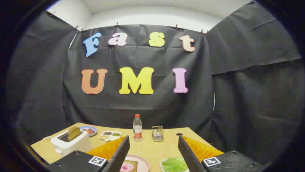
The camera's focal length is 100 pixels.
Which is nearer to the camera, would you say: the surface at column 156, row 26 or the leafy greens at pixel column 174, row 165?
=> the leafy greens at pixel column 174, row 165
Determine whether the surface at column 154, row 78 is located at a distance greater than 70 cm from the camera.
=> yes
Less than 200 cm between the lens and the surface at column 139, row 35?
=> yes
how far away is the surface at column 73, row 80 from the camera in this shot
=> approx. 90.2 cm
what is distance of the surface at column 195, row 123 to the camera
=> approx. 101.2 cm
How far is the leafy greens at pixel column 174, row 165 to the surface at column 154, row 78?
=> approx. 90.5 cm
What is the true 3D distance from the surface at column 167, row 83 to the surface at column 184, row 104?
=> approx. 32.2 cm
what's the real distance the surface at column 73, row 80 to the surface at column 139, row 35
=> approx. 100.1 cm
